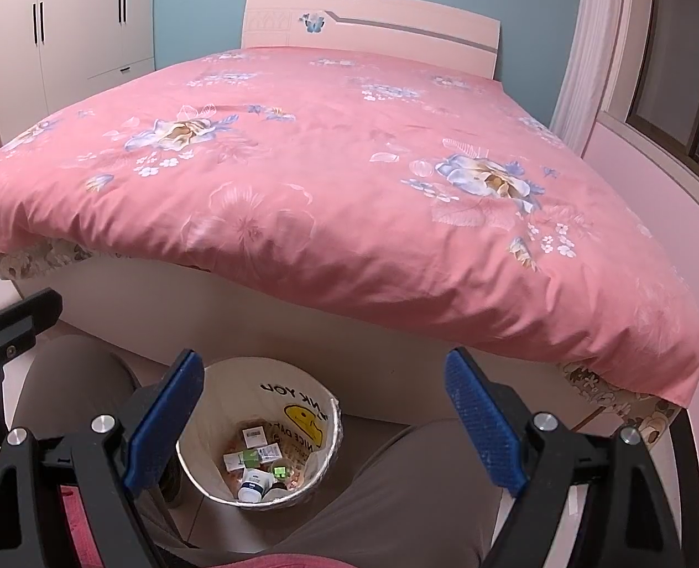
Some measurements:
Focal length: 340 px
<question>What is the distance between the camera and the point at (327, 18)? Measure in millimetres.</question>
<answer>1772 mm.</answer>
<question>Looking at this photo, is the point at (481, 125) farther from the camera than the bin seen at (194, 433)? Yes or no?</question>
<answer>Yes.</answer>
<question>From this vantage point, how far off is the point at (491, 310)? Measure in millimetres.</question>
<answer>363 mm.</answer>
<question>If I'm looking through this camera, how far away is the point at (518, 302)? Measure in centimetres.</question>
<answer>36 cm.</answer>
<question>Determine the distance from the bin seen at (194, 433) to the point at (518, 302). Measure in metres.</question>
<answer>0.57 m.</answer>
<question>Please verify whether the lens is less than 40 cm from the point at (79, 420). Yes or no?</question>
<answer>Yes.</answer>
